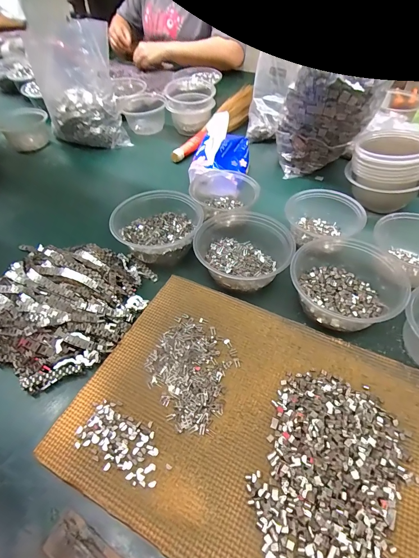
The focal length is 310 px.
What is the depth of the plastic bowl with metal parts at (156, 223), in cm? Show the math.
Endpoints: (108, 223), (202, 223)
True size ≈ 14.6 cm
Size in pixels = 202 - 108 = 94 px
Distance = focal length × true size / size in pixels = 310 × 14.6 / 94 = 48.1 cm
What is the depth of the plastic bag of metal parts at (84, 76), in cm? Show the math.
Endpoints: (72, 19), (100, 148)
True size ≈ 29.4 cm
Size in pixels = √((100 - 72)² + (148 - 19)²) = 132 px
Distance = focal length × true size / size in pixels = 310 × 29.4 / 132 = 69.0 cm
